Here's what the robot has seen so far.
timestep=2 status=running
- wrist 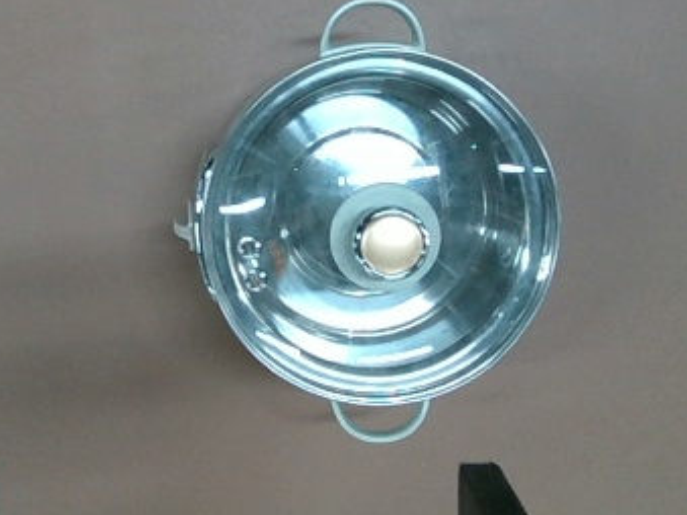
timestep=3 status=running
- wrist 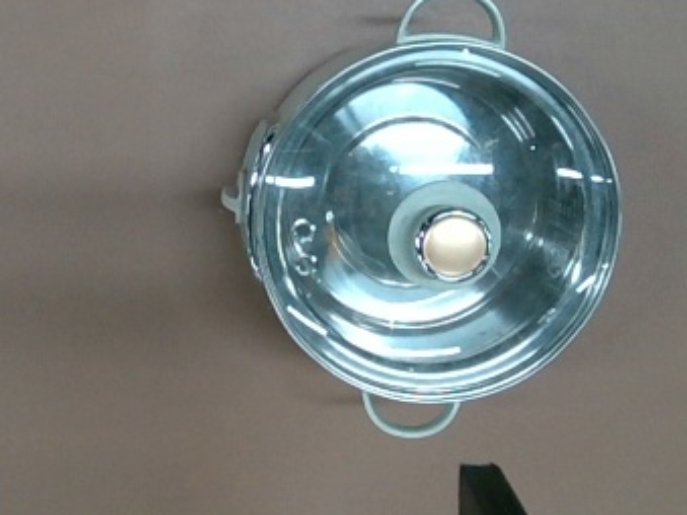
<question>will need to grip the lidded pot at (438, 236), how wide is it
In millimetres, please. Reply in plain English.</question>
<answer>The real width of the lidded pot at (438, 236) is roughly 239 millimeters.</answer>
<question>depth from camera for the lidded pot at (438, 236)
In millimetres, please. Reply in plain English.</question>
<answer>The photo places the lidded pot at (438, 236) at a depth of 461 millimeters.</answer>
